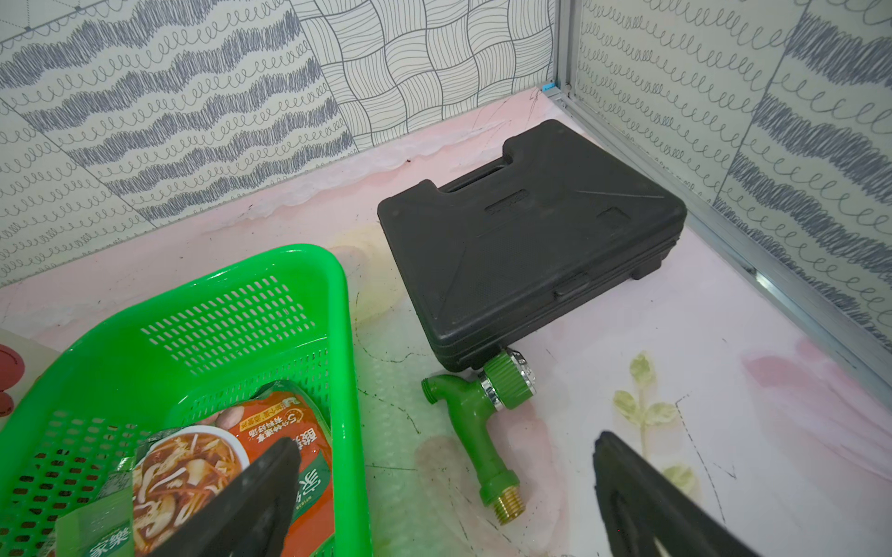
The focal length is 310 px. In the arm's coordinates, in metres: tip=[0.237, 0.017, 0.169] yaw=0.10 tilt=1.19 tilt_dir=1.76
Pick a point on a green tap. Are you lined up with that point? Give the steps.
Green tap: at (478, 425)
Going straight down, the gripper lands at: (493, 509)
Error right in the picture ≈ -0.006 m
Error up in the picture ≈ 0.047 m
Picture right, in the arm's axes = (cos(yaw), sin(yaw)) = (cos(0.10), sin(0.10)) = (0.995, 0.100)
Picture up, in the arm's axes = (-sin(yaw), cos(yaw)) = (-0.100, 0.995)
Move = error right * picture right + error up * picture up = -0.006 * (0.995, 0.100) + 0.047 * (-0.100, 0.995) = (-0.011, 0.046) m
Target = tip + move = (0.237, 0.017) + (-0.011, 0.046) = (0.226, 0.063) m
Length of the move = sqrt((-0.011)^2 + 0.046^2) = 0.047 m
Lined up (within 0.02 m)? 0.047 >= 0.02, so no
